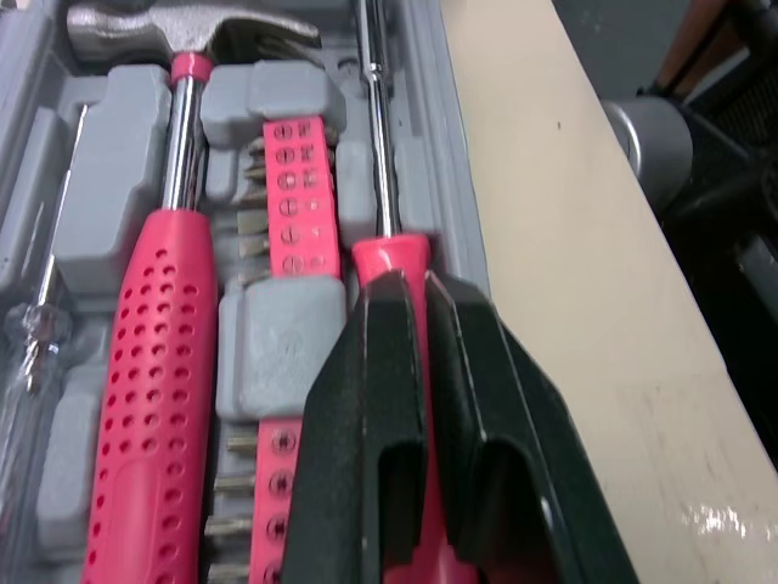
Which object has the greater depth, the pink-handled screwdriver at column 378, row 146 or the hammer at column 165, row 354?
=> The pink-handled screwdriver
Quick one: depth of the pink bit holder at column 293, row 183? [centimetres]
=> 11.2 centimetres
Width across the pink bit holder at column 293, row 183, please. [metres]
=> 0.016 metres
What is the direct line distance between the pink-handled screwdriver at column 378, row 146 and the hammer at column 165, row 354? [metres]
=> 0.070 metres
